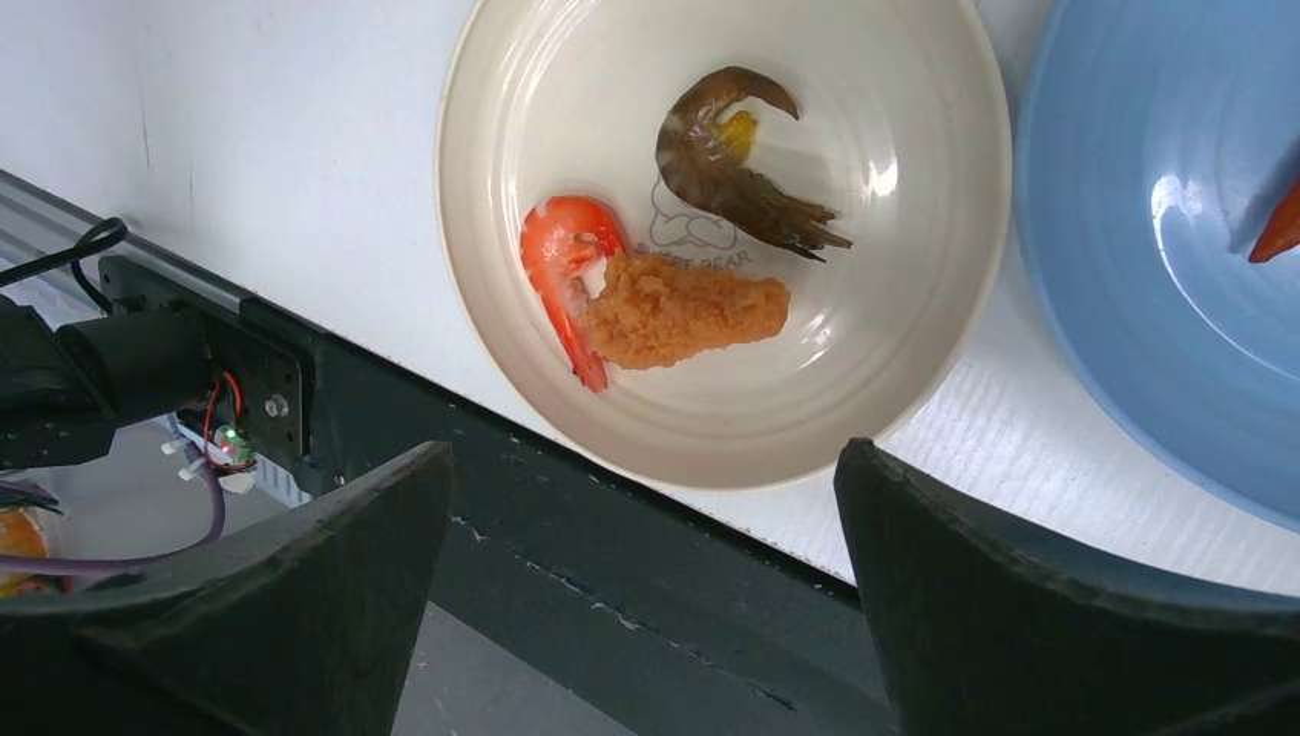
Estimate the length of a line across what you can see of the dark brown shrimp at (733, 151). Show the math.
True size ≈ 5.9 cm
Opposite edges: (704, 77), (770, 244)
Size in the image = sqrt((770 - 704)^2 + (244 - 77)^2) = 180 px
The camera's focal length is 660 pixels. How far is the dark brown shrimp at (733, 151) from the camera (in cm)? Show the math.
Distance = focal length * true size / size in the image = 660 * 5.9 / 180 = 21.6 cm
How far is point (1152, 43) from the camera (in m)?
0.163
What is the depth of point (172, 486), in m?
0.462
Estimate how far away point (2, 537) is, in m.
0.622
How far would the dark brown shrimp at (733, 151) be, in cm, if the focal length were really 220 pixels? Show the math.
Distance = focal length * true size / size in the image = 220 * 5.9 / 180 = 7.2 cm
